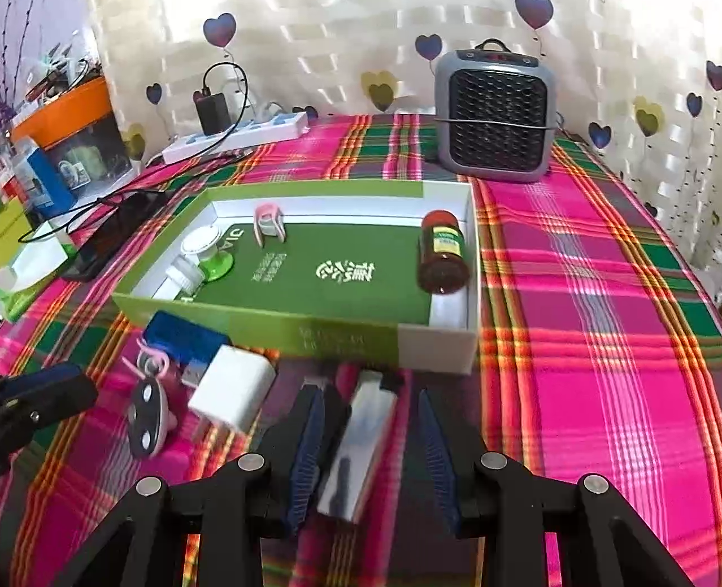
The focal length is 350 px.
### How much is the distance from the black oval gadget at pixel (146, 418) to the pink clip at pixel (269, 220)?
180 millimeters.

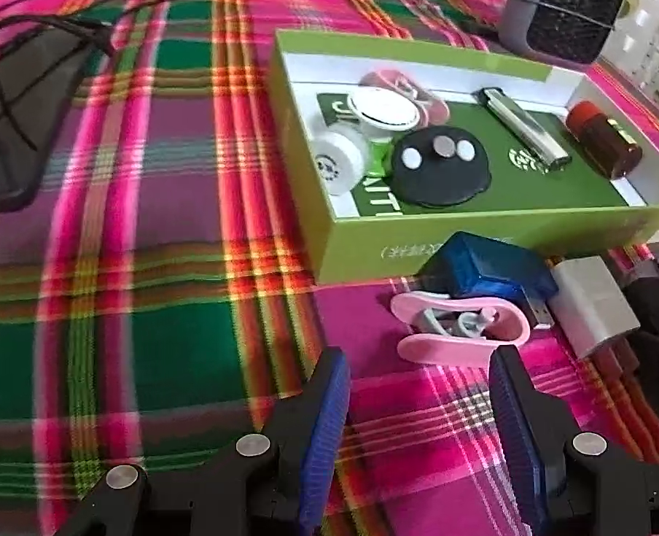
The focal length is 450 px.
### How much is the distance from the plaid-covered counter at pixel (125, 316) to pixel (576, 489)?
142 millimeters.

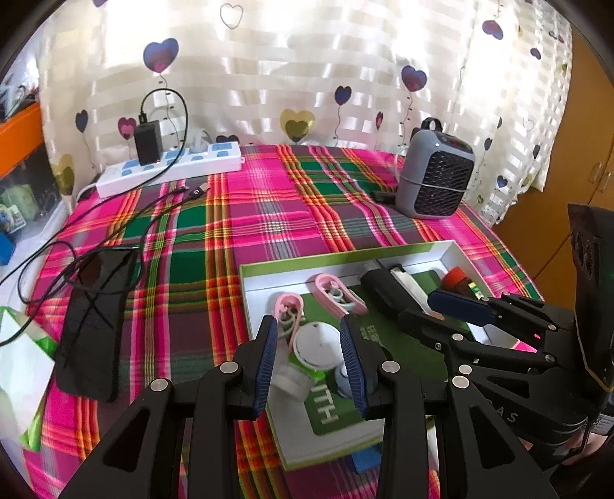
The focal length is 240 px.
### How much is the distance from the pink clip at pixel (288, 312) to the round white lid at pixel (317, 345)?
44 millimeters.

